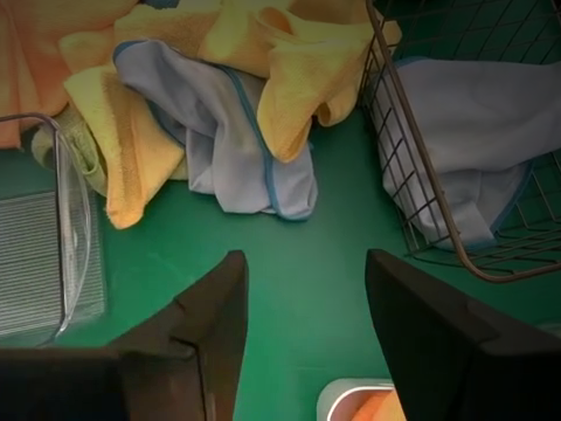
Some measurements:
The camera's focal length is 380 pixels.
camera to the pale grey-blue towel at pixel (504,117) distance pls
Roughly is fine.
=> 341 mm
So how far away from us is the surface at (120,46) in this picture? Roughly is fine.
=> 300 mm
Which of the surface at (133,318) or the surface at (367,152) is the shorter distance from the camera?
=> the surface at (133,318)
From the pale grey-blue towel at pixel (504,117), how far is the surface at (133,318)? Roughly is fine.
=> 369 mm
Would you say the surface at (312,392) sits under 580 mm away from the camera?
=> yes
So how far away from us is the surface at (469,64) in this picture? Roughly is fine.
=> 353 mm
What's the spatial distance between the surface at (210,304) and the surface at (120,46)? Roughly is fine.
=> 295 mm
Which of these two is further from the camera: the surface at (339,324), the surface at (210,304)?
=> the surface at (339,324)
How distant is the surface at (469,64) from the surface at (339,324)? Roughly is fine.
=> 264 mm
